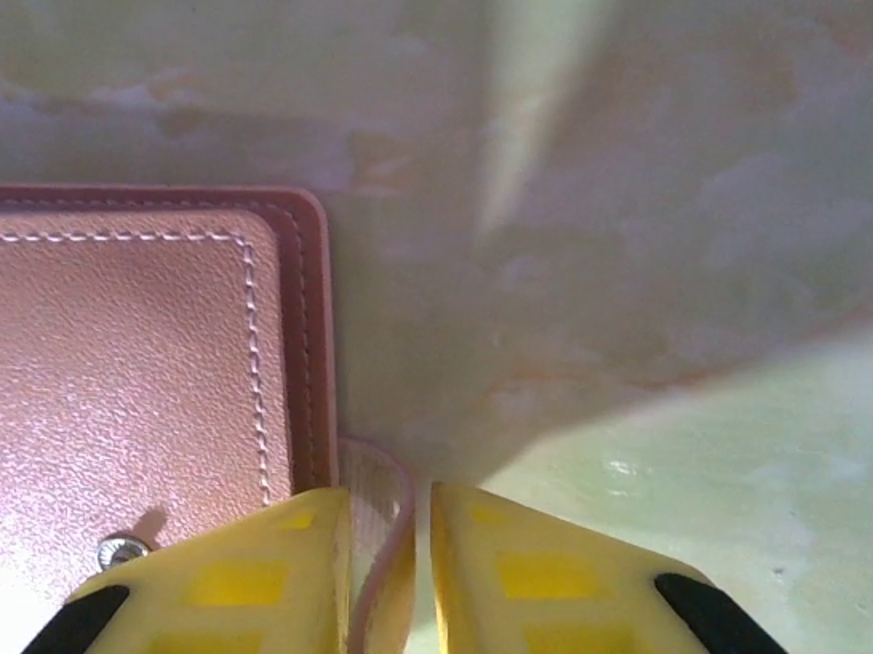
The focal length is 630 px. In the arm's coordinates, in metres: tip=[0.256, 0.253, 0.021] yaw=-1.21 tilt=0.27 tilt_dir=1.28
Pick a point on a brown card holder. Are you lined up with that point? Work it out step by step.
Brown card holder: pixel (95, 362)
Where the gripper would land: (395, 498)
Error right in the picture: about -0.038 m
Error up in the picture: about 0.027 m
Picture right, in the arm's axes = (cos(yaw), sin(yaw)) = (cos(-1.21), sin(-1.21)) = (0.353, -0.936)
Picture up, in the arm's axes = (-sin(yaw), cos(yaw)) = (0.936, 0.353)
Move = error right * picture right + error up * picture up = -0.038 * (0.353, -0.936) + 0.027 * (0.936, 0.353) = (0.012, 0.045) m
New position = tip + move = (0.256, 0.253) + (0.012, 0.045) = (0.268, 0.298) m
Length of the move = sqrt(0.012^2 + 0.045^2) = 0.047 m
Lined up (within 0.02 m)? 0.047 >= 0.02, so no
